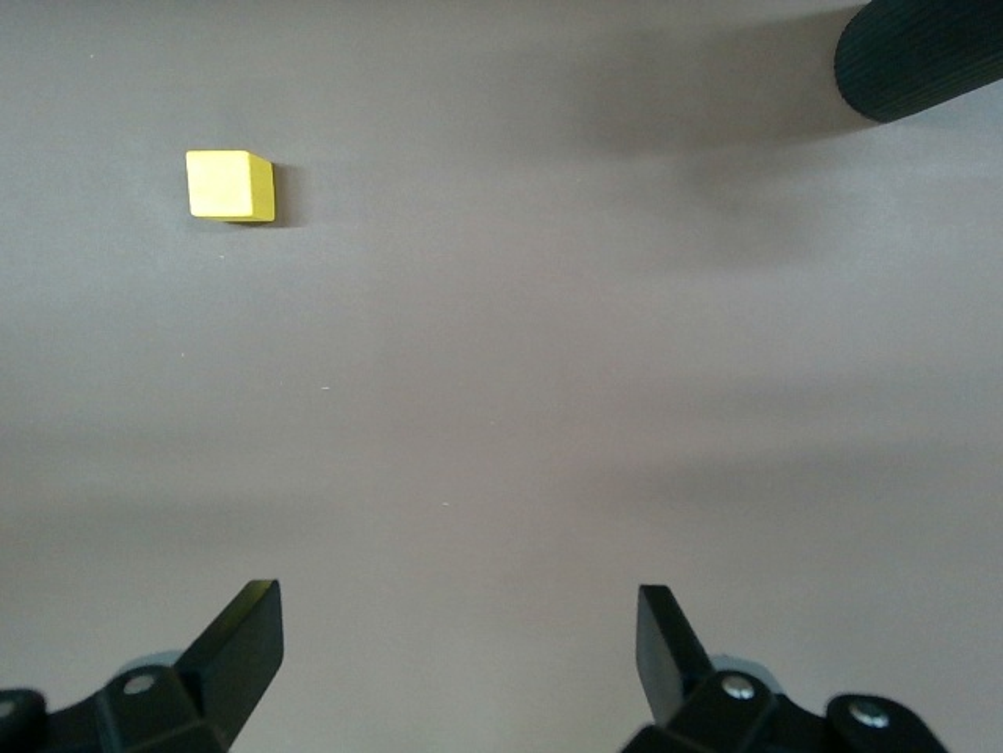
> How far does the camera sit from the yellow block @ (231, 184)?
around 467 millimetres
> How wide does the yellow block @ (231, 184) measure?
around 64 millimetres
